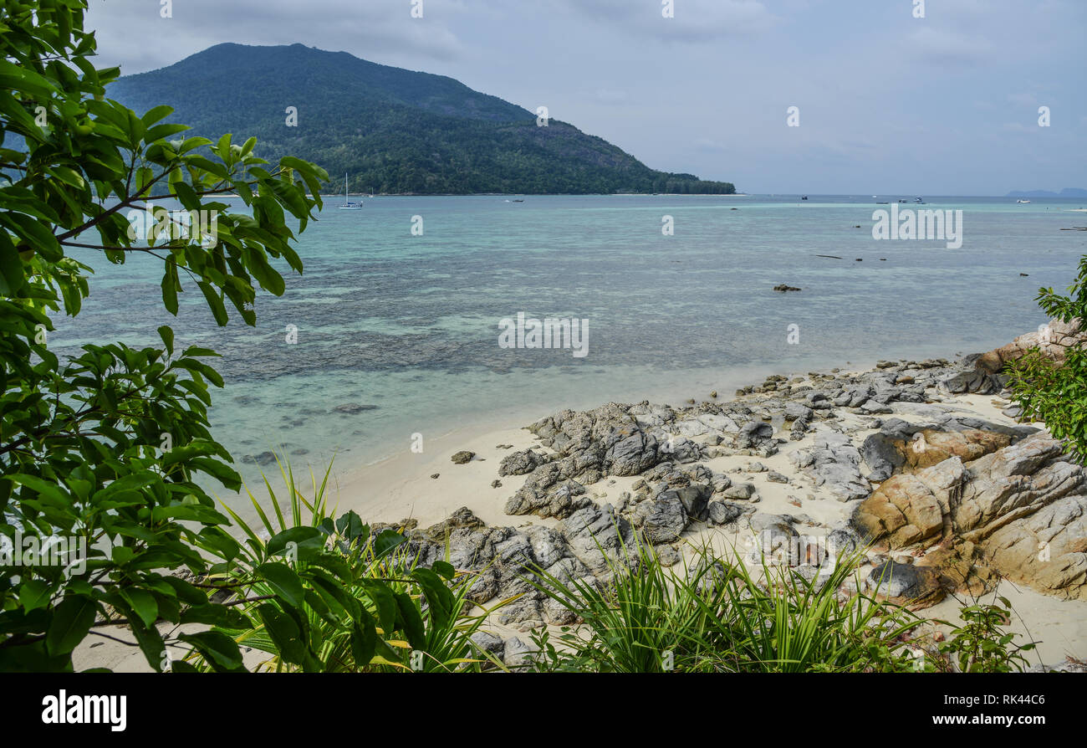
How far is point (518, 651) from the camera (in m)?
5.13
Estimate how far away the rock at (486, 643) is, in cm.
534.0
